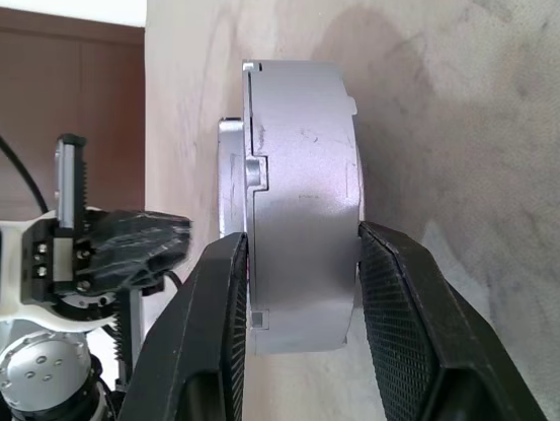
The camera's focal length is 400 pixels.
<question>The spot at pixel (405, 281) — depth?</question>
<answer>7.1 centimeters.</answer>
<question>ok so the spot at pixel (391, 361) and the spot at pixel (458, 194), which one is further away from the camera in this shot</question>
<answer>The spot at pixel (458, 194).</answer>
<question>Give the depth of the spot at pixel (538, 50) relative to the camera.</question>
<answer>8.5 centimeters.</answer>
